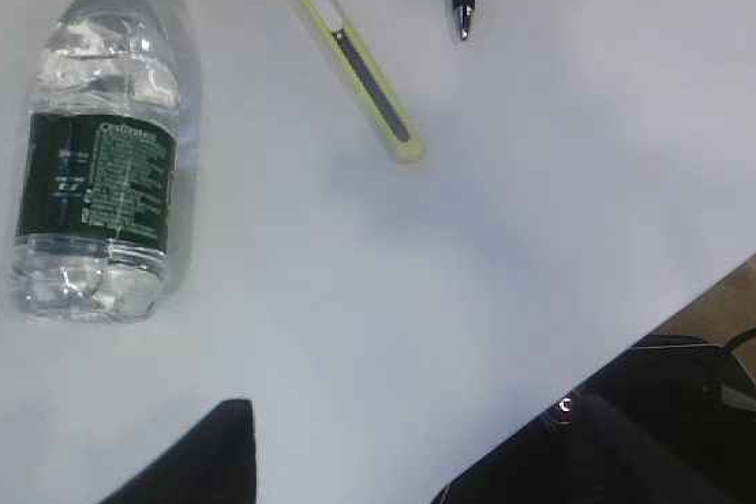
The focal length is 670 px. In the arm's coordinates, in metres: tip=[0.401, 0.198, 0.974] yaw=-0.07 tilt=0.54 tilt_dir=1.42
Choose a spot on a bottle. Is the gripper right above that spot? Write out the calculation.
Bottle: at (97, 168)
Going straight down, the gripper lands at: (382, 409)
Error right in the image ≈ -0.119 m
Error up in the image ≈ 0.097 m
Image right, in the arm's axes = (cos(yaw), sin(yaw)) = (cos(-0.07), sin(-0.07)) = (0.998, -0.070)
Image up, in the arm's axes = (-sin(yaw), cos(yaw)) = (0.070, 0.998)
Move = error right × image right + error up × image up = -0.119 × (0.998, -0.070) + 0.097 × (0.070, 0.998) = (-0.112, 0.105) m
Goal = tip + move = (0.401, 0.198) + (-0.112, 0.105) = (0.289, 0.303) m
Length of the move = √((-0.112)² + 0.105²) = 0.154 m
Lined up (within 0.02 m)? 0.154 ≥ 0.02, so no
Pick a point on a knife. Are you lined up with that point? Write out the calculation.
Knife: at (356, 66)
Going straight down, the gripper lands at: (382, 409)
Error right in the image ≈ -0.016 m
Error up in the image ≈ 0.171 m
Image right, in the arm's axes = (cos(yaw), sin(yaw)) = (cos(-0.07), sin(-0.07)) = (0.998, -0.070)
Image up, in the arm's axes = (-sin(yaw), cos(yaw)) = (0.070, 0.998)
Move = error right × image right + error up × image up = -0.016 × (0.998, -0.070) + 0.171 × (0.070, 0.998) = (-0.004, 0.172) m
Goal = tip + move = (0.401, 0.198) + (-0.004, 0.172) = (0.397, 0.370) m
Length of the move = √((-0.004)² + 0.172²) = 0.172 m
Lined up (within 0.02 m)? 0.172 ≥ 0.02, so no
